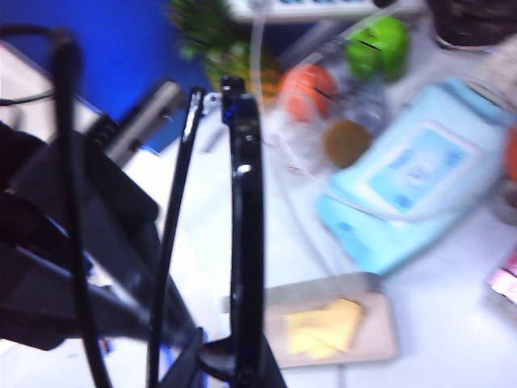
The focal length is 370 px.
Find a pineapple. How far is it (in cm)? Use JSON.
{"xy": [211, 36], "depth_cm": 47.2}
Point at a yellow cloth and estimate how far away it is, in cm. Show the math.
Pixel: (321, 333)
Opposite edges: (288, 342), (360, 320)
Size in the image = √((360 − 288)² + (342 − 320)²) = 75 px
Physical size ≈ 8.5 cm
Depth = focal length × physical size ÷ size in the image = 370 × 8.5 ÷ 75 = 41.9 cm
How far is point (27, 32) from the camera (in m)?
0.448
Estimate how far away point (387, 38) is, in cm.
45.7
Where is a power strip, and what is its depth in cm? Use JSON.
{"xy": [283, 11], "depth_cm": 47.0}
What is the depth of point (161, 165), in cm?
64.9
